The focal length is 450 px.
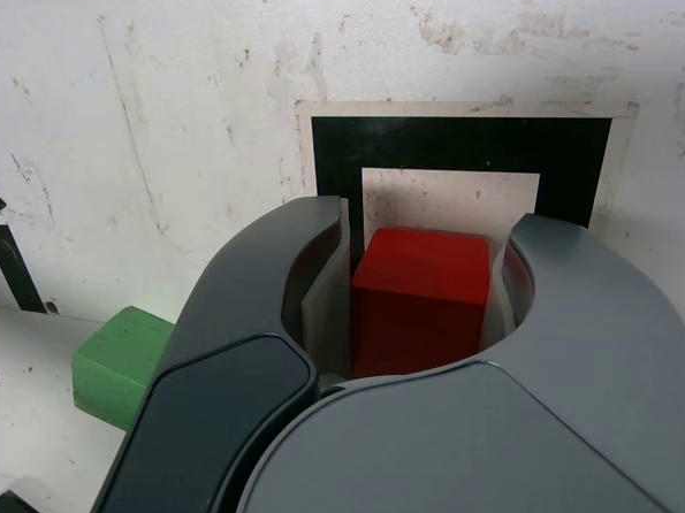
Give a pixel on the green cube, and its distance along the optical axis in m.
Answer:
(123,365), 0.200 m

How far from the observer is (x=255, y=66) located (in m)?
0.157

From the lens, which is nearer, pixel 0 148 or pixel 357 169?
pixel 357 169

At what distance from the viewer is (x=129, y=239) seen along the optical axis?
0.690 feet

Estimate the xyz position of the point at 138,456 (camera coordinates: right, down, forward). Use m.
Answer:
(-0.028, 0.027, 0.060)

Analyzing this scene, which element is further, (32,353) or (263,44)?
(32,353)

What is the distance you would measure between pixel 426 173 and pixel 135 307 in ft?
0.541

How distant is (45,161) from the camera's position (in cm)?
20.1

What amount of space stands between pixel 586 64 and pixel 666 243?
65 millimetres

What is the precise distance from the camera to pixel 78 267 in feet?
0.748

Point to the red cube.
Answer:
(419, 296)

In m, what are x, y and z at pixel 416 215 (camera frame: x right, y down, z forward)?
(0.027, -0.015, 0.168)

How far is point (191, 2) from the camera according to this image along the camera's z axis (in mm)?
152

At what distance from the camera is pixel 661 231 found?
0.487 ft

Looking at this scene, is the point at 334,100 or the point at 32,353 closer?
the point at 334,100

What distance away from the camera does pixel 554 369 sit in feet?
0.214

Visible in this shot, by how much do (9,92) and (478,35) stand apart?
191 millimetres

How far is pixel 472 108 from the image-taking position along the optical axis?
146mm
